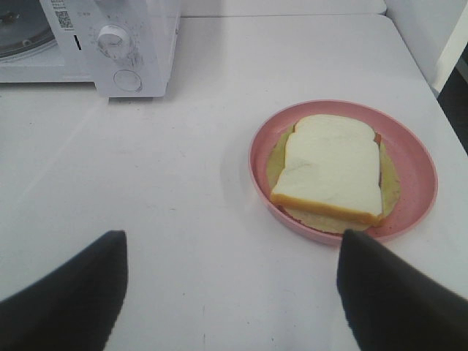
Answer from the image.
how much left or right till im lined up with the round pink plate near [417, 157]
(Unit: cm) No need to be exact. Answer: Right by 22cm.
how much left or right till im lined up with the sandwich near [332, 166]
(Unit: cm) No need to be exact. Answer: Right by 11cm.
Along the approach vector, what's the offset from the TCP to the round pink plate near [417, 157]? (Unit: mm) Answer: 304mm.
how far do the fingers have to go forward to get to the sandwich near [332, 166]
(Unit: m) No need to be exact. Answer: 0.26m.
